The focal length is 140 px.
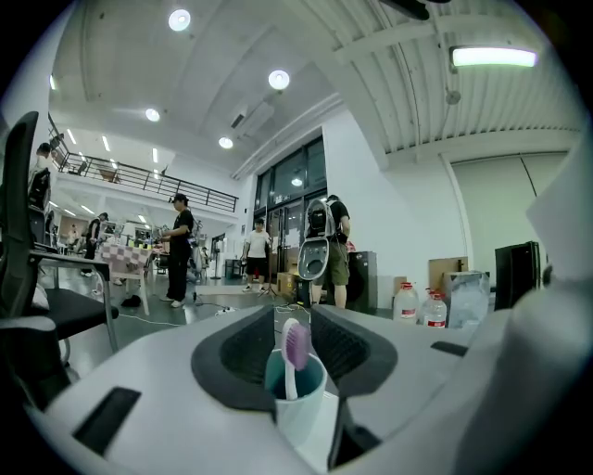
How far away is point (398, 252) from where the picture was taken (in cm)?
204.5

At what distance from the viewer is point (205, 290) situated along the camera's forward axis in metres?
2.824

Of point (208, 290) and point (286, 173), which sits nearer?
point (208, 290)

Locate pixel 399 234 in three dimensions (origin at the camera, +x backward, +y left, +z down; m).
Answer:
(-2.072, -1.781, -0.056)

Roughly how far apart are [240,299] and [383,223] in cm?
304.0

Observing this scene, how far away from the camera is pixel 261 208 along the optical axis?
5402mm

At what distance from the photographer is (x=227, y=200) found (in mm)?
6007

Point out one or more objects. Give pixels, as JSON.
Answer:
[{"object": "pale teal cup", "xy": [302, 394]}, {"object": "toothbrush", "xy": [296, 346]}]

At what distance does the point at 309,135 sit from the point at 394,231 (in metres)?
3.828

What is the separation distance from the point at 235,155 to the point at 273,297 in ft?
20.359

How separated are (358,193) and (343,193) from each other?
33.3 cm

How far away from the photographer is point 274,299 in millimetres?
2608

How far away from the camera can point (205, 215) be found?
16.836 ft

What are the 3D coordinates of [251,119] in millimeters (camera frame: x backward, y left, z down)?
(-3814, 1477, -4012)

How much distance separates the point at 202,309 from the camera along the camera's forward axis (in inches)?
66.70

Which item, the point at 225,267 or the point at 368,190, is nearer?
the point at 368,190

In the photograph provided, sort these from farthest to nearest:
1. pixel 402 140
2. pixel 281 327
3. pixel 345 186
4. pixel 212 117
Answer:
pixel 212 117
pixel 345 186
pixel 402 140
pixel 281 327

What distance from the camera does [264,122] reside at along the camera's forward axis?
418.0 centimetres
